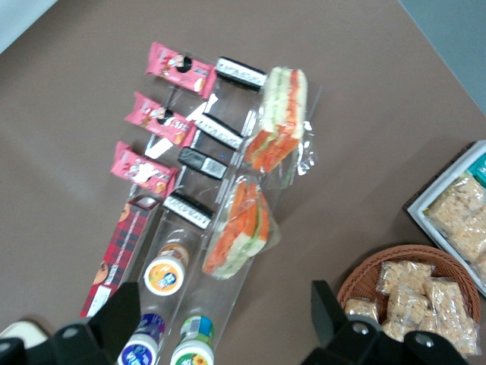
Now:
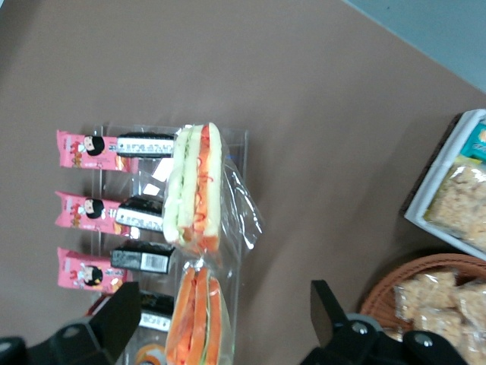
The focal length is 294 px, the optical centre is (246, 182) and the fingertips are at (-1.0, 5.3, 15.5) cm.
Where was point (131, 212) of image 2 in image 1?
[210, 121]
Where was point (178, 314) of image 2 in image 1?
[235, 202]
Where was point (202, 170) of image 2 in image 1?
[292, 97]
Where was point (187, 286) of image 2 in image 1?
[241, 190]
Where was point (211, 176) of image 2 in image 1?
[299, 103]
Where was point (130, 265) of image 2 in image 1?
[193, 164]
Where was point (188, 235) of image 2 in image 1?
[279, 133]
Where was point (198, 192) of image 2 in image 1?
[289, 108]
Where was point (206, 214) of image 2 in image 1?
[295, 123]
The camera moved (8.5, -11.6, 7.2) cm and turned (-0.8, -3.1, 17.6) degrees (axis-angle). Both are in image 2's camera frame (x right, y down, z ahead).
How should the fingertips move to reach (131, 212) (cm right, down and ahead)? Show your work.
Same point in image 1: (210, 121)
Lens distortion: small
Without the rotation = (210, 121) rotated by (0.8, 3.1, -17.6) degrees = (208, 128)
Parallax in y = 128 - 212 = -84 px
Pixels from centre = 128 - 182 = -54 px
Depth = (focal length * move down - pixels from centre * move ahead) / parallax = (294 * (-11.6) - (-54) * 7.2) / (-84) = (-3410.4 - (-388.8)) / (-84) = -3021.6 / (-84) = 36.0 cm
Right of the camera = (x - centre x) * depth / focal length = (131 - 246) * 36.0 / 294 = -14.1 cm
Down from the camera = (y - centre y) * depth / focal length = (212 - 182) * 36.0 / 294 = 3.7 cm
From the fingertips = (right, down, depth) - fingertips = (-14.1, 3.7, 36.0) - (-1.0, 5.3, 15.5) = (-13.1, -1.6, 20.5) cm
Between the fingers? no
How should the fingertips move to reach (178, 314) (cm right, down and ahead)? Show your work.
Same point in image 1: (235, 202)
Lens distortion: small
Without the rotation = (235, 202) rotated by (0.8, 3.1, -17.6) degrees = (257, 198)
Parallax in y = 198 - 314 = -116 px
Pixels from centre = 198 - 182 = 16 px
Depth = (focal length * move down - pixels from centre * move ahead) / parallax = (294 * (-11.6) - 16 * 7.2) / (-116) = (-3410.4 - 115.2) / (-116) = -3525.6 / (-116) = 30.4 cm
Right of the camera = (x - centre x) * depth / focal length = (178 - 246) * 30.4 / 294 = -7.0 cm
Down from the camera = (y - centre y) * depth / focal length = (314 - 182) * 30.4 / 294 = 13.6 cm
From the fingertips = (right, down, depth) - fingertips = (-7.0, 13.6, 30.4) - (-1.0, 5.3, 15.5) = (-6.0, 8.3, 14.9) cm
Between the fingers? no
